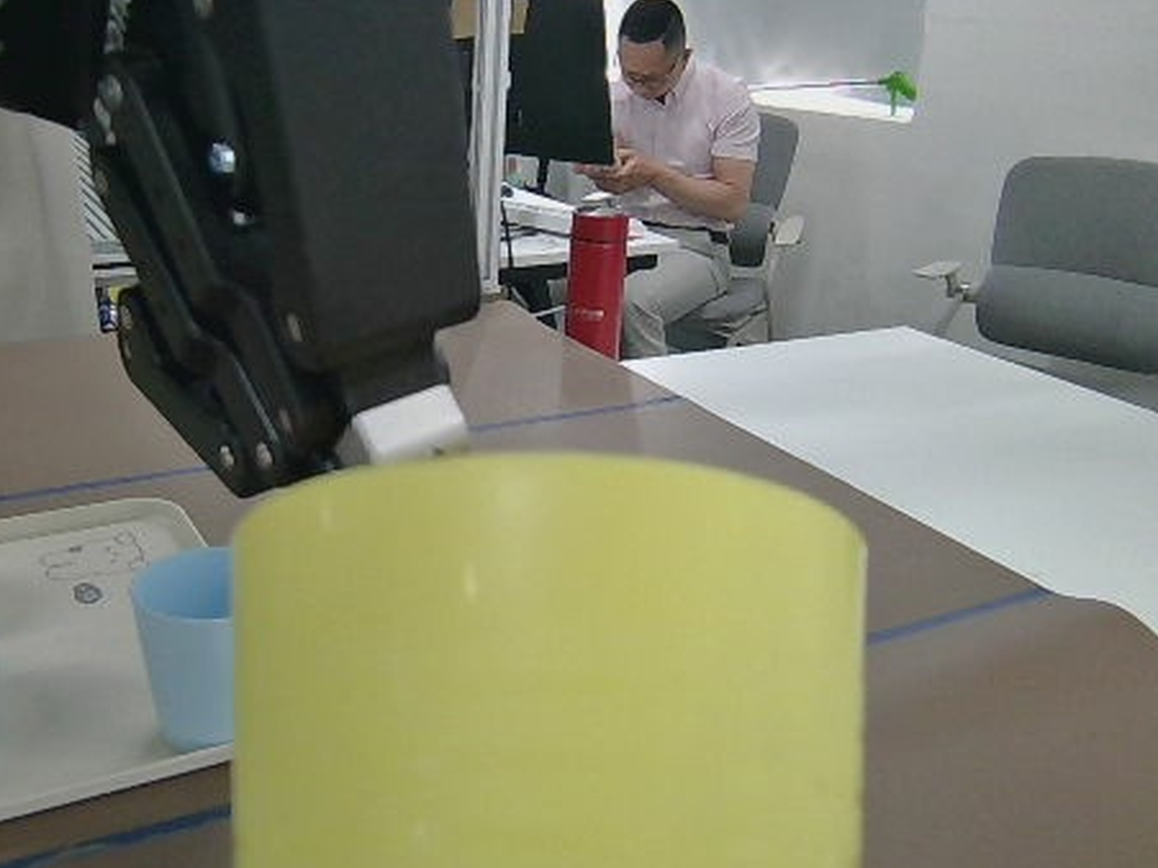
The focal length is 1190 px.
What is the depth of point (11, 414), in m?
1.033
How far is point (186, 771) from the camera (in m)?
0.579
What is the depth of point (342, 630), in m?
0.136
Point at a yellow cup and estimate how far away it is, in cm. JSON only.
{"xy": [550, 686], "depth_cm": 12.8}
